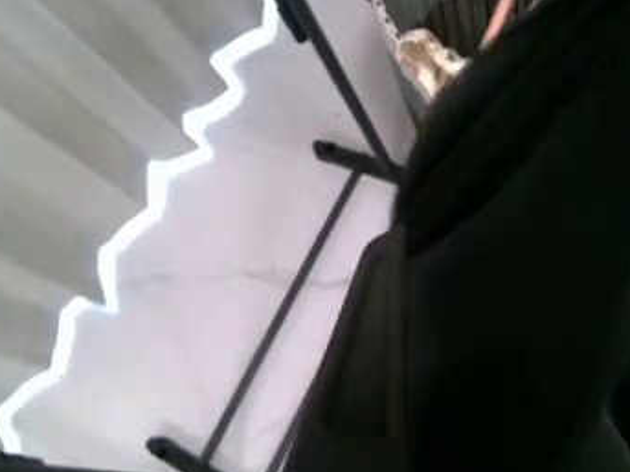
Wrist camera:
> Compute the depth of the spot at pixel column 175, row 395 in camera coordinates. Report lengths in metres.
approximately 1.27 meters
> What is the distance between the camera and the spot at pixel column 76, row 144 (metres)?
approximately 1.43 meters
> Figure out the depth difference between the spot at pixel column 296, row 94 and the closer spot at pixel column 439, row 24
Report lengths in metres.
approximately 0.25 meters
> Find the distance between the spot at pixel column 289, row 151 and the camera. Report lengths in metres.
approximately 1.44 meters
